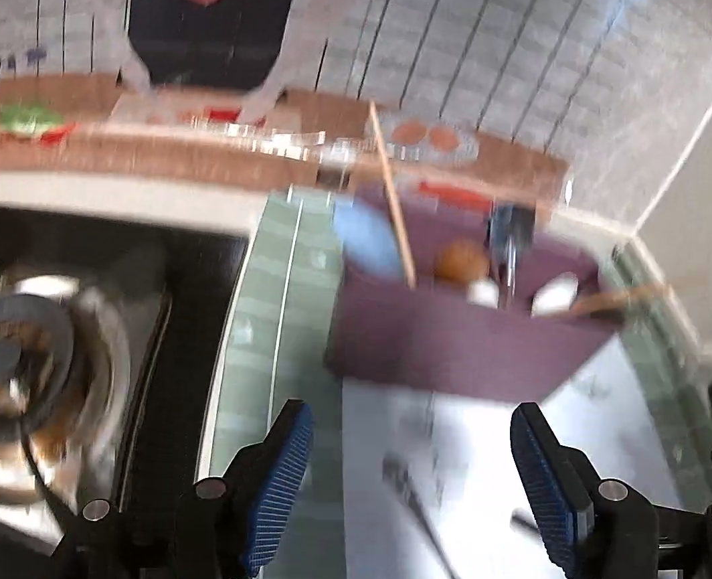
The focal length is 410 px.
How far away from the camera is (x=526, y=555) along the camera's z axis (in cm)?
21.2

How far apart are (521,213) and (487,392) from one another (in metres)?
0.130

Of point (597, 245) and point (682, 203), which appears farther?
point (597, 245)

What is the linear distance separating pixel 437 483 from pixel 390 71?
13.42 inches

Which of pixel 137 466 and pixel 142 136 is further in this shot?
pixel 142 136

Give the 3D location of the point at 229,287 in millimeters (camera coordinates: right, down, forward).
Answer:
(-101, -2, 317)

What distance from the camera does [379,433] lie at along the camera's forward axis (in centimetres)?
26.4

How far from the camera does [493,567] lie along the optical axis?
0.205 meters

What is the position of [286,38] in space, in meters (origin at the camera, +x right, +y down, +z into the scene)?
(-0.069, -0.222, 0.315)

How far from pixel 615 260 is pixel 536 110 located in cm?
23.6

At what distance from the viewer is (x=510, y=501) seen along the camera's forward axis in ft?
0.789

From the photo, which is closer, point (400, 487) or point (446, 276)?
point (446, 276)

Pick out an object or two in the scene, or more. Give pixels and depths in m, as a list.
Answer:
- white kitchen counter [476,424]: 0.282 m

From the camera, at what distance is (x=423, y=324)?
0.770 ft

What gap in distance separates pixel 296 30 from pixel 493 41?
177 millimetres

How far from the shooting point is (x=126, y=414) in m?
0.221

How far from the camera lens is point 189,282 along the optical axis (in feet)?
1.021

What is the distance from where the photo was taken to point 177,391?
0.247 meters
